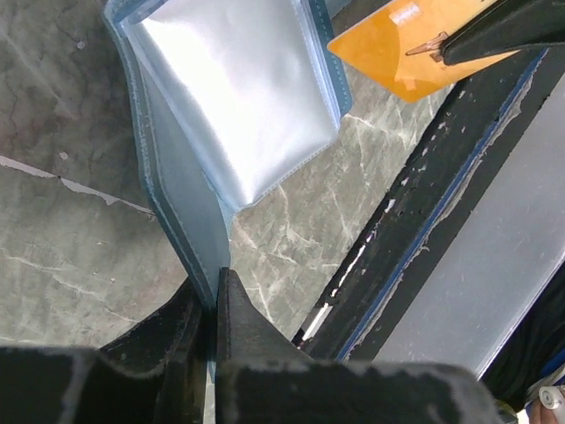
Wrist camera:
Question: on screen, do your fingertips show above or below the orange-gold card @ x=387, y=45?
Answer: below

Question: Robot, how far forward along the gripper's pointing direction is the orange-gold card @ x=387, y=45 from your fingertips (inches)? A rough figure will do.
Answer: 3 in

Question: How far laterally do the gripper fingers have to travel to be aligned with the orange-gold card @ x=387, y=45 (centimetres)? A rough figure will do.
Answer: right: 6 cm

